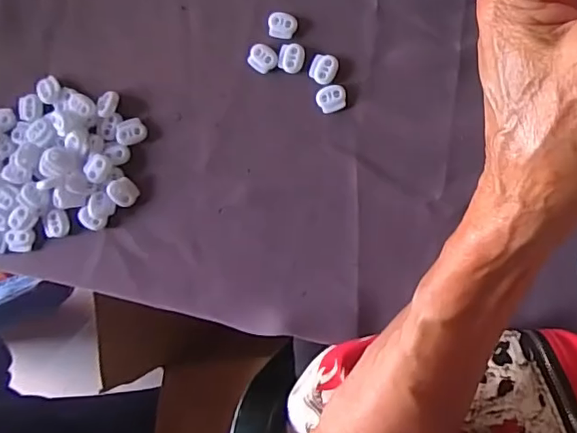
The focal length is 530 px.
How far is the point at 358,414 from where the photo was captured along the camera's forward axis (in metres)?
0.28

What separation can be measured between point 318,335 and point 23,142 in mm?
275

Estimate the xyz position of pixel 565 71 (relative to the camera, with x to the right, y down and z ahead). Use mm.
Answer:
(83, -43, 143)

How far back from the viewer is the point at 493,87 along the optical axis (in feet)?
0.55

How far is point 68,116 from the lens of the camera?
0.44 meters

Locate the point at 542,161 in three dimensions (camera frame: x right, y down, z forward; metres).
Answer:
(0.080, -0.017, 0.155)

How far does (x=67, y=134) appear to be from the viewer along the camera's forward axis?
443mm

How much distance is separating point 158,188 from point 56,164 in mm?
76

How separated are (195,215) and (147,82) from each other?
114 millimetres

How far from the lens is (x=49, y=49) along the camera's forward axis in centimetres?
45.7

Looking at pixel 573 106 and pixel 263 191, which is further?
pixel 263 191

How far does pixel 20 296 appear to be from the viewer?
846 mm

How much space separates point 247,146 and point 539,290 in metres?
0.24

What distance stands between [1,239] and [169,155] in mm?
146

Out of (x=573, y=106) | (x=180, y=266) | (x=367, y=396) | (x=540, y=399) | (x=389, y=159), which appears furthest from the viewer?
(x=180, y=266)

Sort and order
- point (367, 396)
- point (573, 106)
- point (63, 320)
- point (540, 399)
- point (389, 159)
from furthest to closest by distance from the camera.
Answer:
point (63, 320) → point (389, 159) → point (540, 399) → point (367, 396) → point (573, 106)

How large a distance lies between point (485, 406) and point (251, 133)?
0.826 ft

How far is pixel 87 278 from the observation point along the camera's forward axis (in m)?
0.46

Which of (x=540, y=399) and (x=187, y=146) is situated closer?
(x=540, y=399)

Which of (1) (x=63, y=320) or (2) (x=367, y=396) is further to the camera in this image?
(1) (x=63, y=320)

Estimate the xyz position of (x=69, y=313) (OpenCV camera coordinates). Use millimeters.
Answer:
(-456, 195, 1304)

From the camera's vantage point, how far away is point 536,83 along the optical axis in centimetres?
15.1

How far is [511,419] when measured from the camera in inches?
12.59
